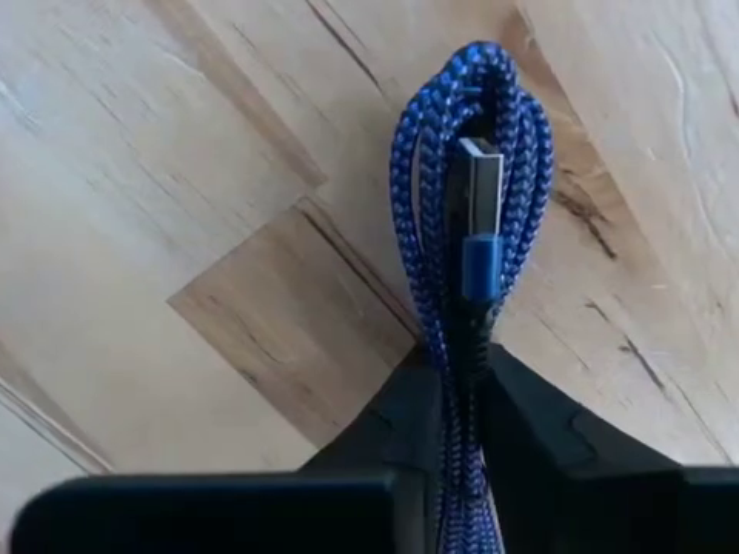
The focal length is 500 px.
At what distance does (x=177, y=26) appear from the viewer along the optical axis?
0.074 metres

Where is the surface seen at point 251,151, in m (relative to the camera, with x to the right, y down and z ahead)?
(-0.018, -0.020, 0.081)

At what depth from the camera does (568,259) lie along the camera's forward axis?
8.5 centimetres

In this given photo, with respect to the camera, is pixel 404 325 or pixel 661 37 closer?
pixel 661 37

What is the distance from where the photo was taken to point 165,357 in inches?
3.85

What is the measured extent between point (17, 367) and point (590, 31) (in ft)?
0.382

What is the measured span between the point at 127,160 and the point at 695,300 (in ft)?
0.333

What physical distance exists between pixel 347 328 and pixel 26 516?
60 mm

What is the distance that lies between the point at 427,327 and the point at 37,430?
8.4cm

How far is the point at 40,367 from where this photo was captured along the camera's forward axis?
10.0 centimetres

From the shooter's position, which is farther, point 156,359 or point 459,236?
point 156,359

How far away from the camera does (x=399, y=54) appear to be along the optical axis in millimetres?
74

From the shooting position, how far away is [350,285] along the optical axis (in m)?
0.089

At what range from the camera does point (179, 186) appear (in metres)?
0.084

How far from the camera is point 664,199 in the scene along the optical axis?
80 mm

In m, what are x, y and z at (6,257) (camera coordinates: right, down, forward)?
(-0.062, -0.003, 0.091)

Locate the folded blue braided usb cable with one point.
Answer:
[464,200]
